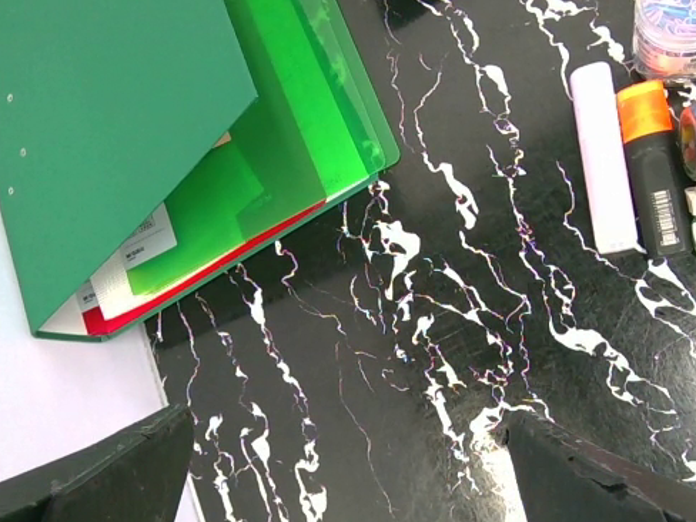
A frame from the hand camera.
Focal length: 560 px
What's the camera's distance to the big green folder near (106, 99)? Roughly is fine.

369 millimeters

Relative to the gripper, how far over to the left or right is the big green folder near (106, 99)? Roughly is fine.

168 millimeters to the left

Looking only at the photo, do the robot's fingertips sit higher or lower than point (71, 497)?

higher

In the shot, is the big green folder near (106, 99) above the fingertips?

yes

